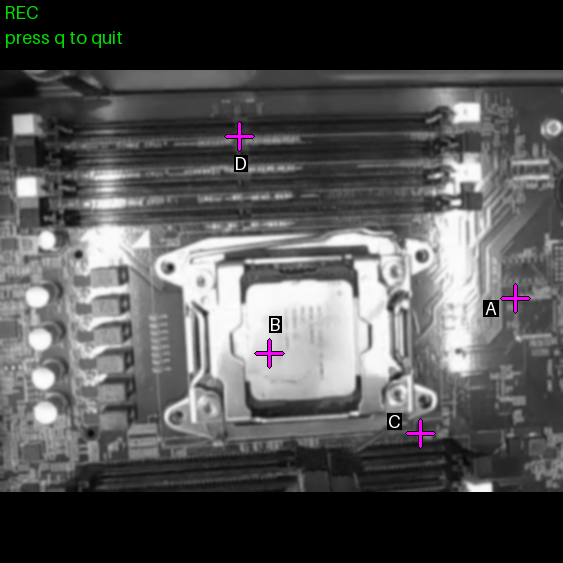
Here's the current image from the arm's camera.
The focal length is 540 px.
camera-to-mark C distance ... 213 millimeters
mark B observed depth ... 198 millimeters
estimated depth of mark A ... 210 millimeters
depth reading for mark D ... 197 millimeters
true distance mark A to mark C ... 65 millimeters
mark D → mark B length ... 80 millimeters
